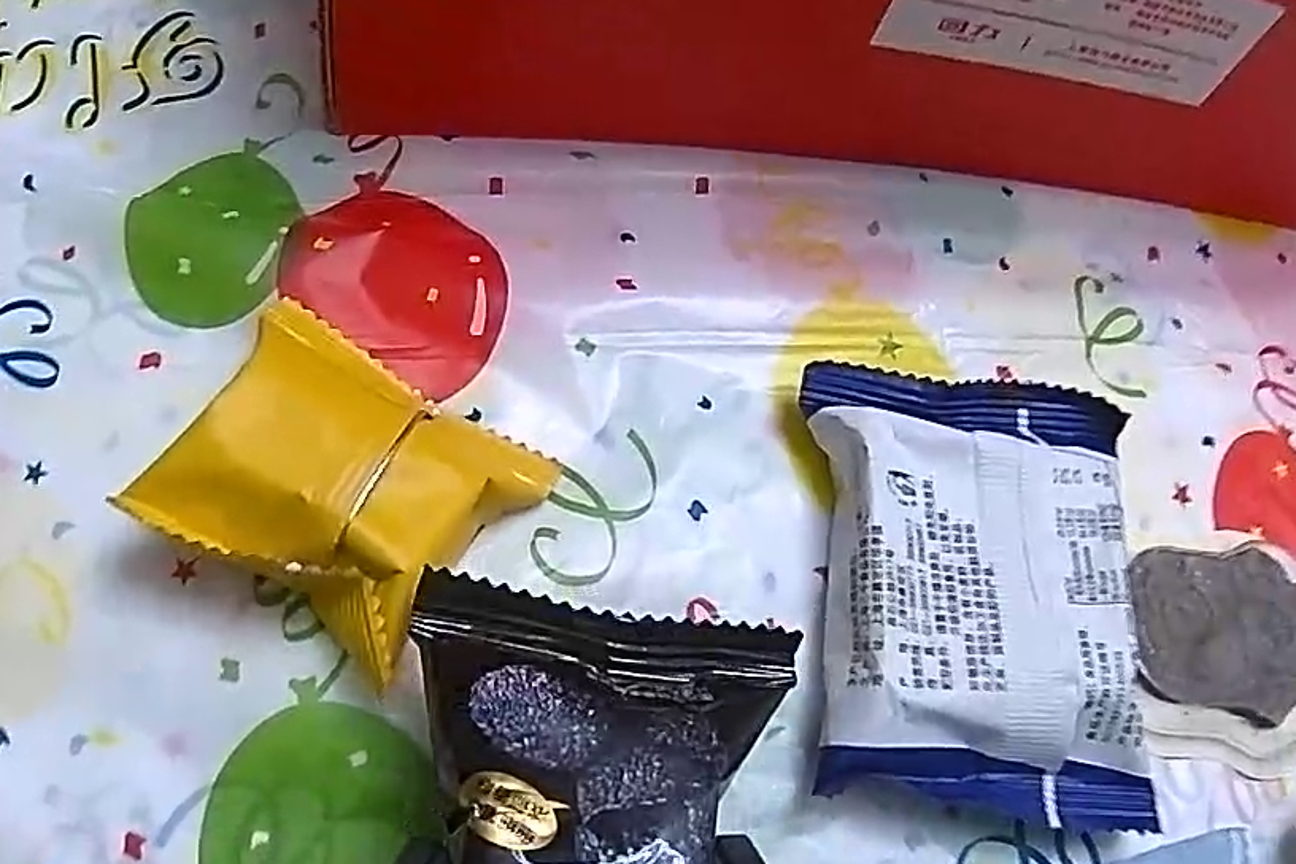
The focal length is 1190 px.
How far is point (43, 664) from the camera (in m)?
0.180
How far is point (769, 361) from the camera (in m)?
0.218
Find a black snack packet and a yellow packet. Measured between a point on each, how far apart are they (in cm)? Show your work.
Black snack packet: pixel (591, 782), depth ≈ 14.6 cm
Yellow packet: pixel (337, 480), depth ≈ 17.5 cm
Difference across the image ≈ 5.5 cm
Depth difference = 17.5 - 14.6 = 2.9 cm
Distance = √(difference across the image² + depth difference²) = √(5.5² + 2.9²) = 6.2 cm
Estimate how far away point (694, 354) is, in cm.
21.6
